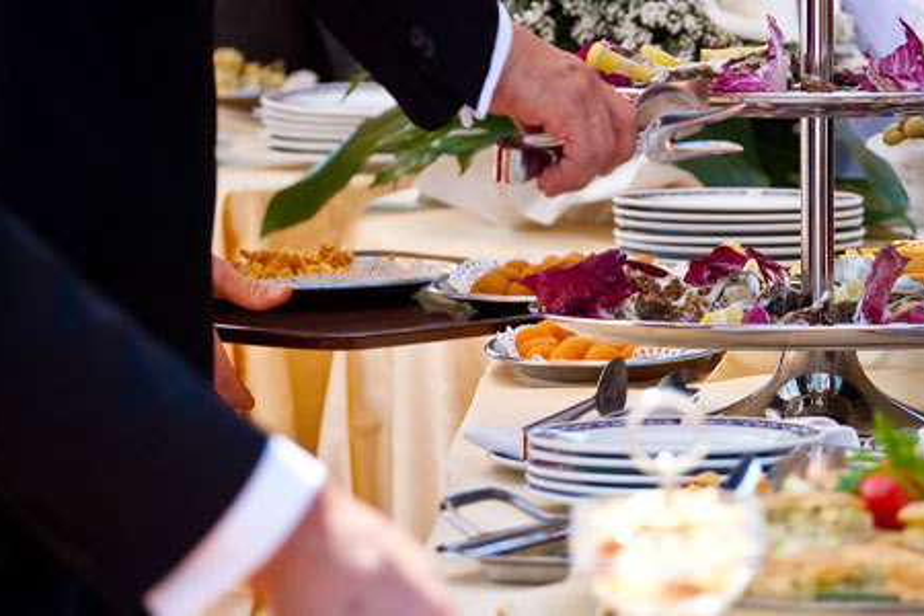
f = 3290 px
Euclidean the white plate seen at (672, 436)–the large serving platter seen at (824, 331): 0.2 m
the white plate seen at (672, 436) distance to camera: 2.5 m
the large serving platter seen at (824, 331) z-depth: 2.7 m
the white plate seen at (672, 436) maximum length: 0.2 m
